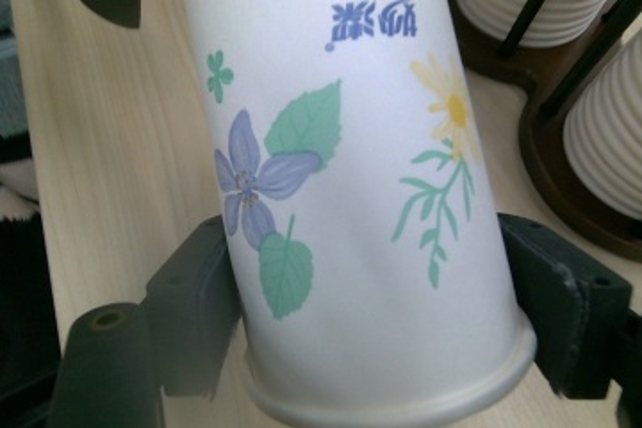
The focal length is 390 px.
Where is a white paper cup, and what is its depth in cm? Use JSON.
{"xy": [393, 341], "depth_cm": 5.5}
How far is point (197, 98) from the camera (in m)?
0.195
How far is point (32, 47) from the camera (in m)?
0.208
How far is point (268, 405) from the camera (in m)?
0.063
